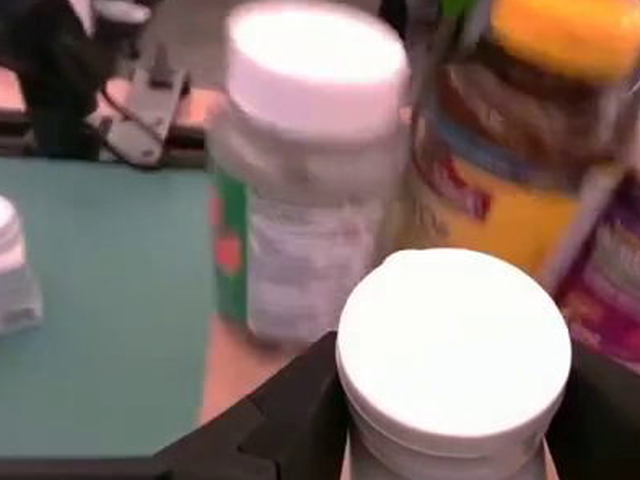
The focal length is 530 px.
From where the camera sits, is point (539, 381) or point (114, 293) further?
point (114, 293)

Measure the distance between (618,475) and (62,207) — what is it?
1.589 feet

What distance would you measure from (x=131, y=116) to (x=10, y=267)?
242mm

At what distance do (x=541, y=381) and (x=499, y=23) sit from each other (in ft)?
0.401

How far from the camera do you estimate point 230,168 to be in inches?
6.22

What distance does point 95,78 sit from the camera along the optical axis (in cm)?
47.7

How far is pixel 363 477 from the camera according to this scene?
0.297 ft

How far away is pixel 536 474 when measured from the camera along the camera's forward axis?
0.285 ft

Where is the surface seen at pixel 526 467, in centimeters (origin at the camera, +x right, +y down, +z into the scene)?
(3.5, 3.9, 8.4)

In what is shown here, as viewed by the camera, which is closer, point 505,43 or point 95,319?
point 505,43

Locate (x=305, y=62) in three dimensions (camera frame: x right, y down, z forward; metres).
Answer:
(-0.004, -0.049, 0.149)

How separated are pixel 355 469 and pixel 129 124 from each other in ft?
1.669

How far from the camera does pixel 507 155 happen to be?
15.4 cm

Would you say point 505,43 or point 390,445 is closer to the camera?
point 390,445

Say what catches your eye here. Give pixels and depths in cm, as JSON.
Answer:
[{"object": "white-capped bottle", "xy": [453, 396], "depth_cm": 7.4}, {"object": "yellow-capped bottle", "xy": [549, 111], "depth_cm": 15.1}]

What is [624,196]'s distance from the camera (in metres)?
0.174

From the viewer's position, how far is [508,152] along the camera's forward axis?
0.154 meters

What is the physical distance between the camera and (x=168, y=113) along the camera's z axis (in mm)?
562
